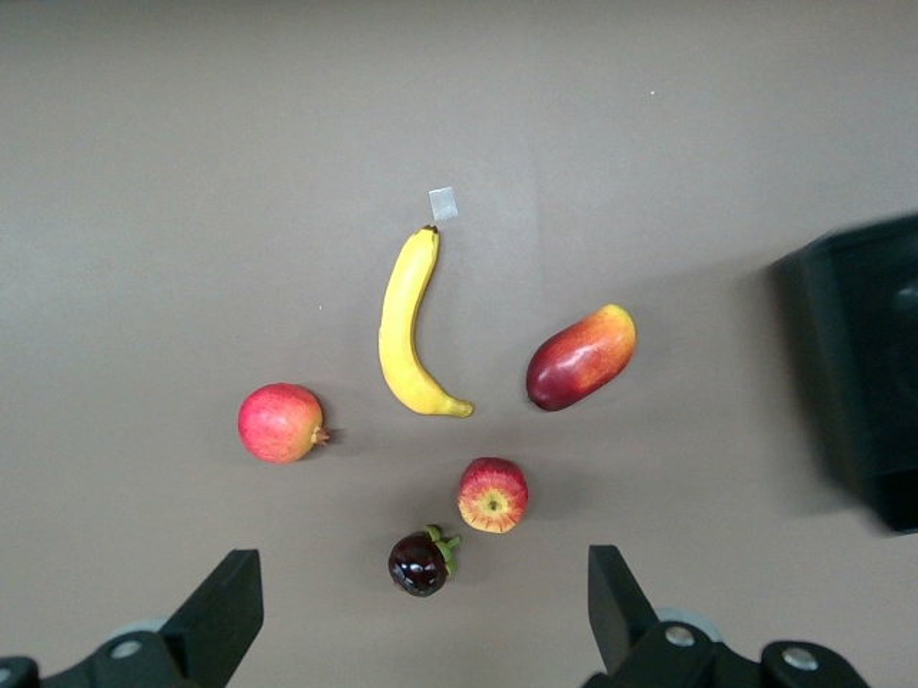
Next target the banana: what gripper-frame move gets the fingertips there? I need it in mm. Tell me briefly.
Estimate: 51 mm to the left, 54 mm up and 373 mm forward.

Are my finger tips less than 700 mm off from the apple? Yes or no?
yes

